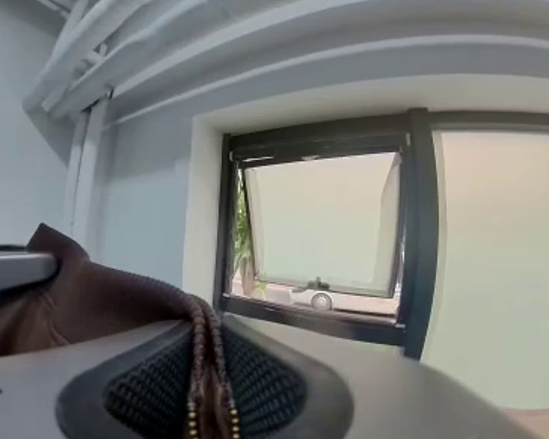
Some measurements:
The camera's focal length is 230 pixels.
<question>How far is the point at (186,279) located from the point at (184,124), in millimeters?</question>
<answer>Approximately 730 millimeters.</answer>
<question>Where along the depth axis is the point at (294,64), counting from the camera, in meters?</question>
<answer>Approximately 0.803 meters.</answer>
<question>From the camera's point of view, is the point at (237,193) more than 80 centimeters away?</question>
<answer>Yes.</answer>
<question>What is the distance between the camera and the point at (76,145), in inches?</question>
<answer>Approximately 39.1 inches.</answer>
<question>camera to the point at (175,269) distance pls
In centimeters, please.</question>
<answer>Approximately 93.1 centimeters.</answer>
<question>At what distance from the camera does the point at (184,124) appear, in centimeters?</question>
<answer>Approximately 97.0 centimeters.</answer>
